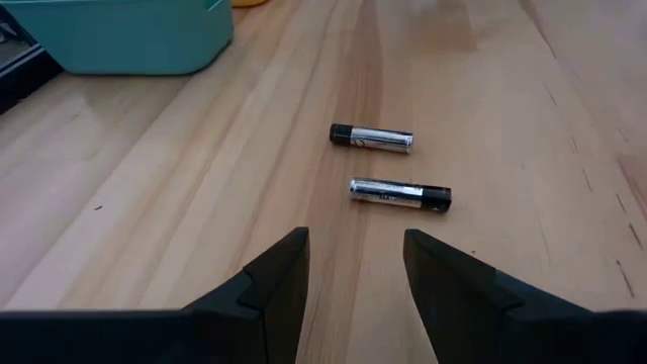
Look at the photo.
Would the teal bin seen at (106, 36) be in the half of this photo touching the neighbouring image if the neighbour went on the right?
Answer:
no
If a marble started at the teal bin seen at (106, 36) and rolled straight toward the left edge of the photo, would it cross the photo's centre line?
Answer:
no
